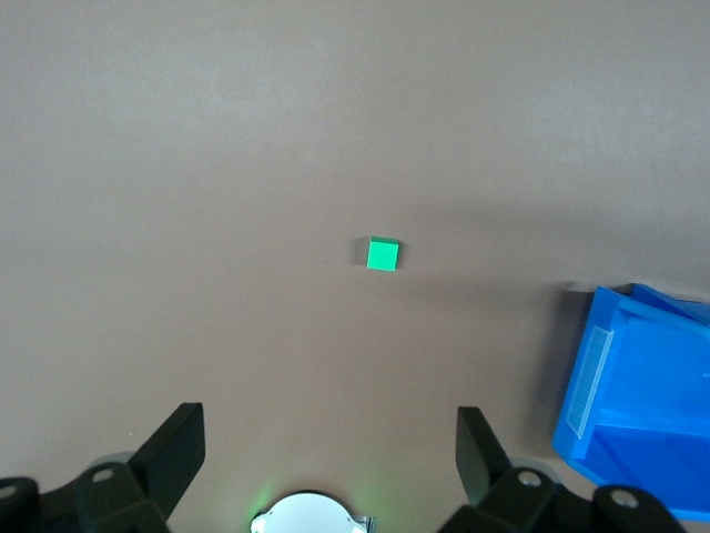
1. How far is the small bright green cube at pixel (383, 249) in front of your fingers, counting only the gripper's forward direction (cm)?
38.0 cm.
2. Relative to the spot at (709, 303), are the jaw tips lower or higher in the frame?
Lower.
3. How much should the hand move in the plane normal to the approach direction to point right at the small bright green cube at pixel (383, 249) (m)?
Right 0.041 m, up 0.057 m.
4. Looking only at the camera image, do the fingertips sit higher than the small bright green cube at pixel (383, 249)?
No.
